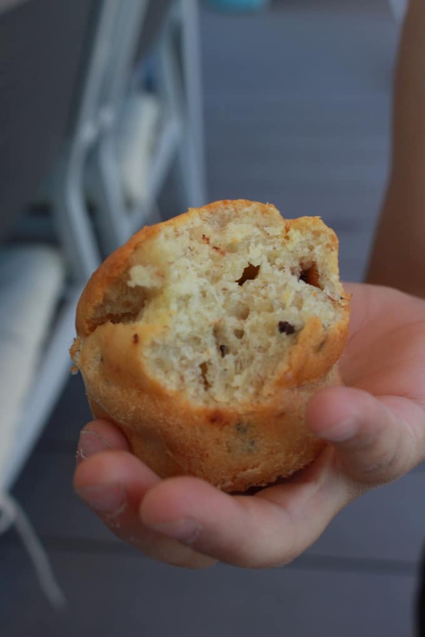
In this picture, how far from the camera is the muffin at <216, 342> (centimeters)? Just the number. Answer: 22.0
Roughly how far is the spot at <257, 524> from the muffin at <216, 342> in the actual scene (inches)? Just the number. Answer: 1.7
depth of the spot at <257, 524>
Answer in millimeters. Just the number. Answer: 199
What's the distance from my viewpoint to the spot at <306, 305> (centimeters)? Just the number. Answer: 21.9
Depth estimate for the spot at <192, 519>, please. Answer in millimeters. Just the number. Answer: 187
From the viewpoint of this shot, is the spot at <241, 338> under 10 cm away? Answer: No.
